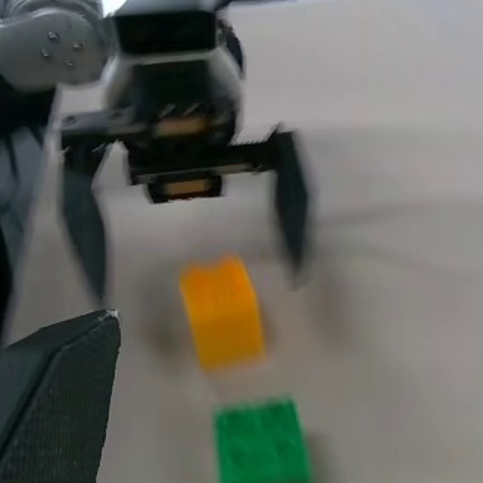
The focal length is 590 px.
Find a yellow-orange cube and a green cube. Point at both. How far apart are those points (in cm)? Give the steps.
Yellow-orange cube: at (221, 311), depth ~ 24.8 cm
Green cube: at (265, 463), depth ~ 18.7 cm
Offset in the image plane ~ 4.8 cm
Depth offset = 24.8 - 18.7 = 6.1 cm
Straight-line distance = sqrt(offset in the image plane**2 + depth offset**2) = sqrt(4.8**2 + 6.1**2) = 7.8 cm
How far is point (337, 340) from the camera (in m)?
0.273
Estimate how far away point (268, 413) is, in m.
0.199
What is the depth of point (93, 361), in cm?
8.7
